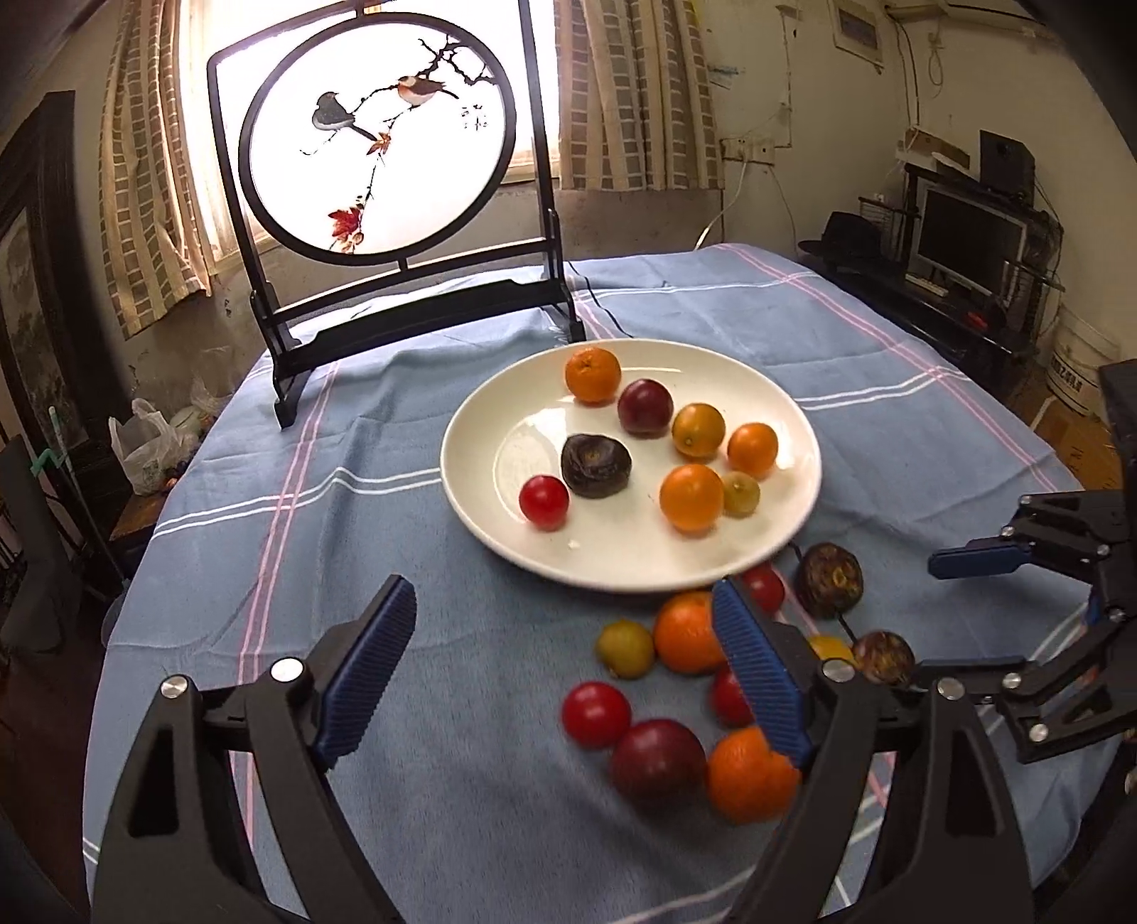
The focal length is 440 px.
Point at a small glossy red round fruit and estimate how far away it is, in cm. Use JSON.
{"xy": [594, 710], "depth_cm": 16.0}
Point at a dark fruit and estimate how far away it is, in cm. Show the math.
Location: (594, 463)
Edges: (561, 466), (631, 466)
Size in pixels = 631 - 561 = 70 px
Real size ≈ 4.4 cm
Distance = focal length · real size / size in pixels = 440 · 4.4 / 70 = 27.7 cm
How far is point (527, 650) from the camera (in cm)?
20.8
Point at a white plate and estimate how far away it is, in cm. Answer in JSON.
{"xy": [507, 434], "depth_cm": 33.1}
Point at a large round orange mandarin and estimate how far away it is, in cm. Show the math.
Location: (590, 370)
Edges: (593, 346), (593, 403)
Size in pixels = 403 - 346 = 57 px
Real size ≈ 4.7 cm
Distance = focal length · real size / size in pixels = 440 · 4.7 / 57 = 36.3 cm
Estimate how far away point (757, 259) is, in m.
0.658
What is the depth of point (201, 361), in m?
0.942
